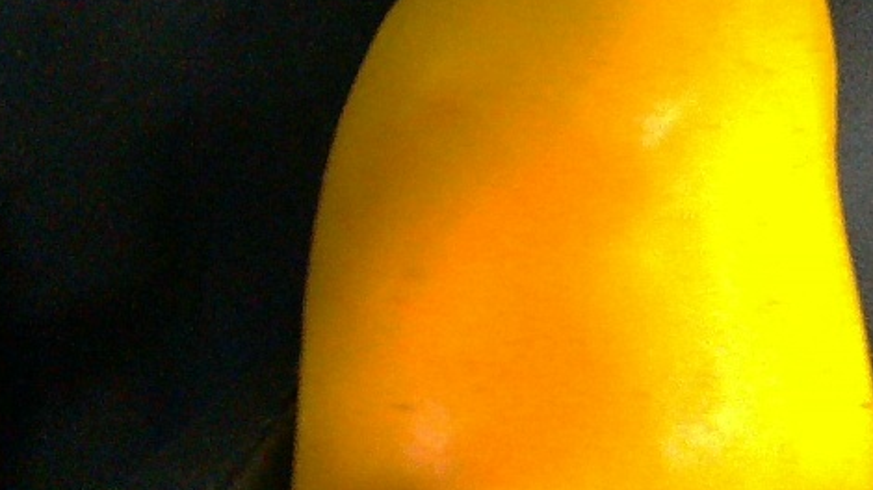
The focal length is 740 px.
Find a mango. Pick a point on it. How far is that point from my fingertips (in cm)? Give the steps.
Where the fingertips would meet: pixel (563, 329), depth ≈ 10.0 cm
Mango: pixel (599, 268), depth ≈ 6.3 cm
Forward = object depth - fingertip depth = 6.3 - 10.0 = -3.7 cm
Right of the fingertips ≈ 0.0 cm
Down from the fingertips ≈ -1.4 cm
Straight-line distance = sqrt(forward^2 + right^2 + down^2) = sqrt((-3.7)^2 + 0.0^2 + (-1.4)^2) = 4.0 cm
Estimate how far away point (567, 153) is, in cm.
6.4
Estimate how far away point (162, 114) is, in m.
0.119
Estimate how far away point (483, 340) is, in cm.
6.4
